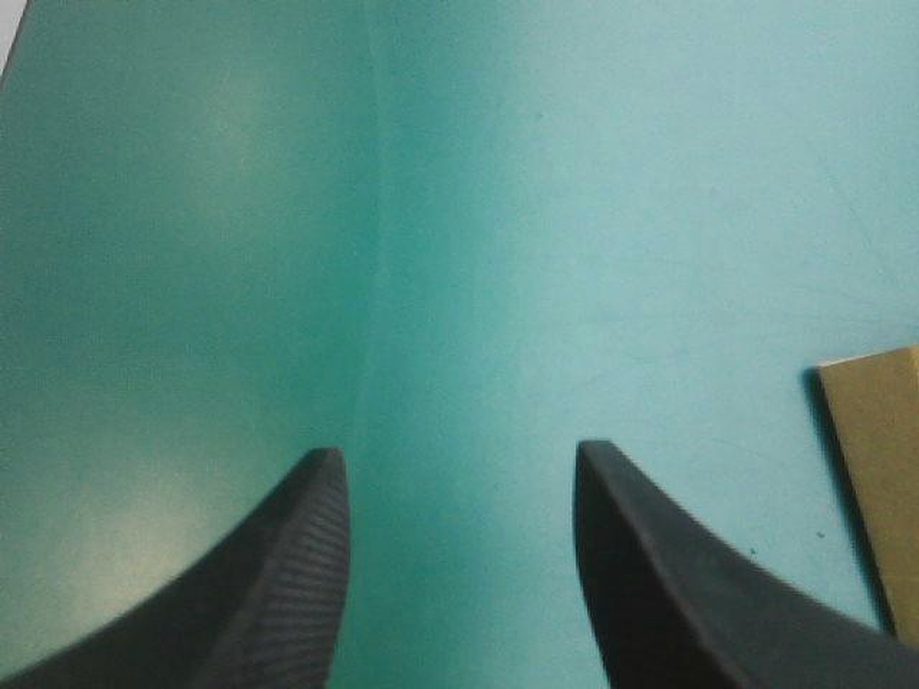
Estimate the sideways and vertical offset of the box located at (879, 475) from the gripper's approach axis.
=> right: 167 millimeters, down: 90 millimeters
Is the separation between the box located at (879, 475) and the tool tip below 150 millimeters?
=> nope
